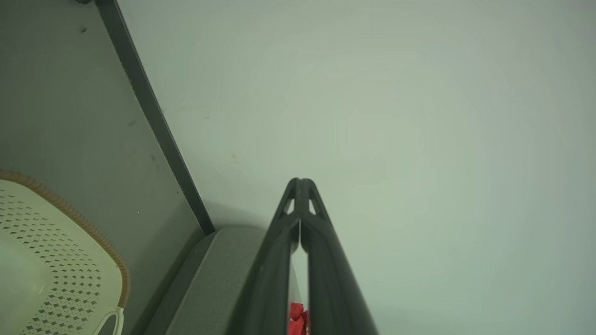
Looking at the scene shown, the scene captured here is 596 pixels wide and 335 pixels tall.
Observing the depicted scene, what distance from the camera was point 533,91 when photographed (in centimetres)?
40.6

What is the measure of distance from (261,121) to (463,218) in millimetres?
604

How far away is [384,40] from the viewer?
442mm

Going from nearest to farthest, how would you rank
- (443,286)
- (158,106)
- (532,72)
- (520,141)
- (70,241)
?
(70,241) < (532,72) < (520,141) < (158,106) < (443,286)

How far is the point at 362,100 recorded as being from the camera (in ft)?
1.682

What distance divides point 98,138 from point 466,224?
0.947 meters

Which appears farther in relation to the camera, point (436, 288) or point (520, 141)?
point (436, 288)

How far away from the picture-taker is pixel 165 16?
444 mm

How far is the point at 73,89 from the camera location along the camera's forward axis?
42.8 centimetres

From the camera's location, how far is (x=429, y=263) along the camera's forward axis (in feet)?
2.379

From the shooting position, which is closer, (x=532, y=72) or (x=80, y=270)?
(x=80, y=270)

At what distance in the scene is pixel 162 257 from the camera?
65.8cm

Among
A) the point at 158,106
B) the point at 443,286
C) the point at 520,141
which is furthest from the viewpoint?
the point at 443,286

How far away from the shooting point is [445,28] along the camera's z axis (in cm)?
40.1

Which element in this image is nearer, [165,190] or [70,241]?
[70,241]

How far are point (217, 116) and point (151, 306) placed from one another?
1.802ft

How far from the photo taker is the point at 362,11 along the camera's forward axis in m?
0.420

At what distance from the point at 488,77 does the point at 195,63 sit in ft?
1.984

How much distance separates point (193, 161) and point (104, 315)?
394 mm

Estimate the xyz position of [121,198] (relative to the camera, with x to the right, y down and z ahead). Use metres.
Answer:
(-0.434, 0.051, 0.535)

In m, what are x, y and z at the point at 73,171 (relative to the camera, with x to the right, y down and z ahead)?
(-0.452, -0.012, 0.427)

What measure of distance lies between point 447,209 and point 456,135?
0.216 metres

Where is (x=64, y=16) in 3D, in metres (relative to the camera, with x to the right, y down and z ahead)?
(-0.461, -0.316, 0.398)
